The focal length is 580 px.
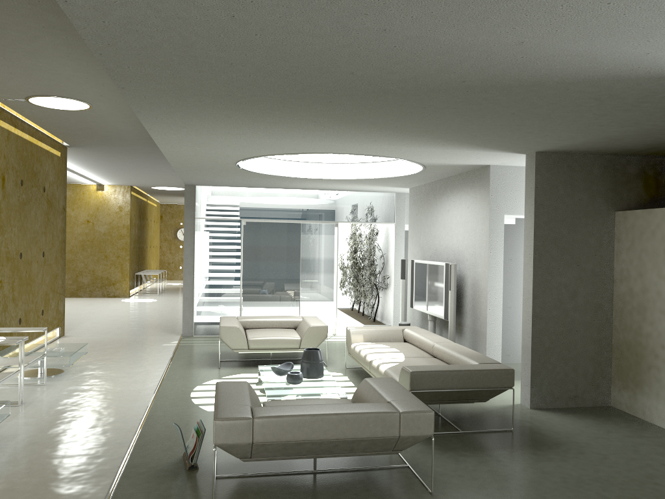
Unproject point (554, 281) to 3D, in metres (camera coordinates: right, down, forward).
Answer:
(2.34, 0.33, 6.09)

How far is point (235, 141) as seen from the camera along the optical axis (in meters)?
5.79

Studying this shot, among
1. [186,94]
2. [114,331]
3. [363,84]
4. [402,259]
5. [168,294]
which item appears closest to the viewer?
[363,84]

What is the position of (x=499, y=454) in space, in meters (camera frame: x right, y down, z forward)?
(1.37, 1.67, 4.71)

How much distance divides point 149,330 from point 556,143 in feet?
26.7

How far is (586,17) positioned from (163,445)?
14.0ft

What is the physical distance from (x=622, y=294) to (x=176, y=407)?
479cm

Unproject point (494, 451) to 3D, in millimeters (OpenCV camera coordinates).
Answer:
(1341, 1674, 4767)

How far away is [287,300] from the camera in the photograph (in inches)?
416

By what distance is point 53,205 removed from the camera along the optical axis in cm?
936

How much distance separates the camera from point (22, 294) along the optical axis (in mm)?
7982

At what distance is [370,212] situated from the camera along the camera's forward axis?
428 inches

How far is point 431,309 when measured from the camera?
27.3ft

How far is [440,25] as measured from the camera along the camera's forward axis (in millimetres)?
2624

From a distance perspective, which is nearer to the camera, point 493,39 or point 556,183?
point 493,39

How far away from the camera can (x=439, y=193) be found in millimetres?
8693

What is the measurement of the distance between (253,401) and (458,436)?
2.01 metres

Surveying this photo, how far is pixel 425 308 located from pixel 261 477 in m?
4.87

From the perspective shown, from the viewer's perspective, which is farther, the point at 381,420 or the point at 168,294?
the point at 168,294

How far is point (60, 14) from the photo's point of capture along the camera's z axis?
13.5 feet

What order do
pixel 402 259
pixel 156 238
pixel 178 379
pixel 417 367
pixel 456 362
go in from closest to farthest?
pixel 417 367 < pixel 456 362 < pixel 178 379 < pixel 402 259 < pixel 156 238

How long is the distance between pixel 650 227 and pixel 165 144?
16.3ft

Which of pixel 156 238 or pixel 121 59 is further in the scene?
pixel 156 238
